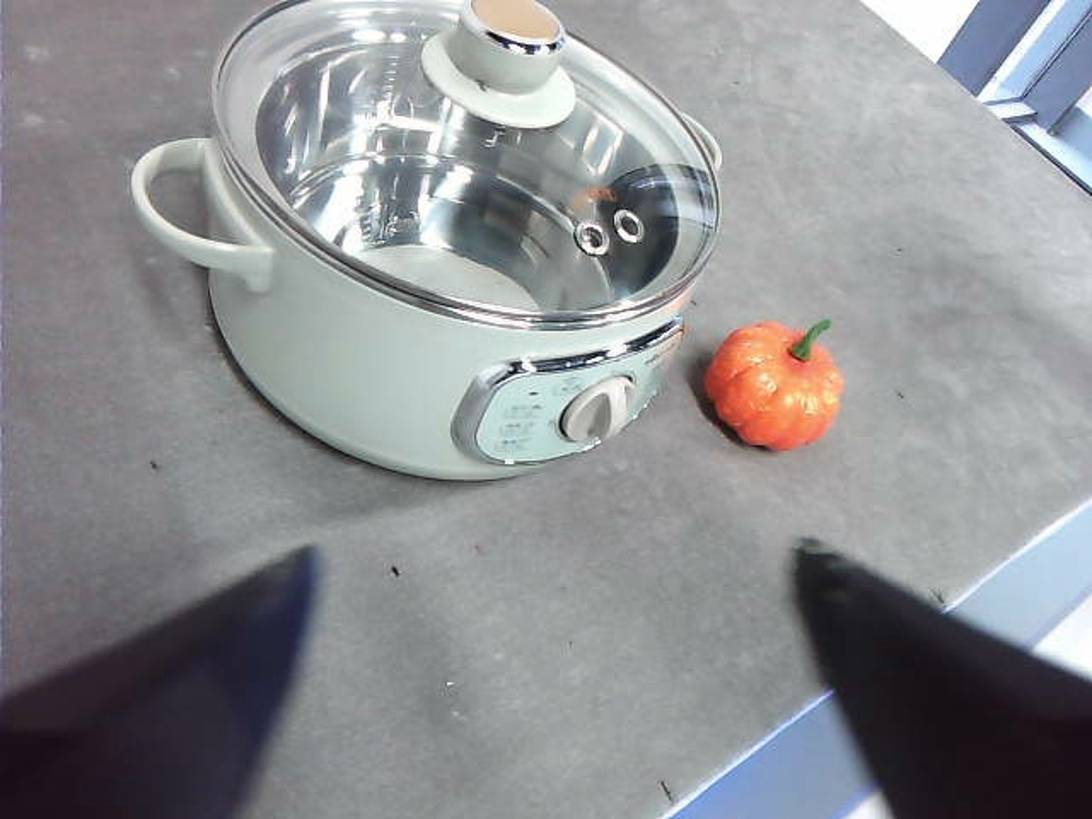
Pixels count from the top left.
Q1. Along the horizontal axis of the image, is the orange pumpkin at (775, 384) left or right of the lid at (347, 115)?
A1. right

Q2. Pretend the robot grabs the orange pumpkin at (775, 384) and brings it to the knob at (598, 413). Does the gripper carry it left or right in the frame?
A2. left

Q3. Compared with the orange pumpkin at (775, 384), is the pot at (456, 246) further right or left in the photo?
A3. left

Q4. In the photo, is the lid at (347, 115) right or left of the green stem at (802, 350)?
A4. left

Q5. if the fingers only open to 10 centimetres, is the orange pumpkin at (775, 384) too wide for them? Answer yes or no.
A5. no

Q6. Would you say the knob at (598, 413) is narrower than 1.8 centimetres? Answer yes or no.
A6. no

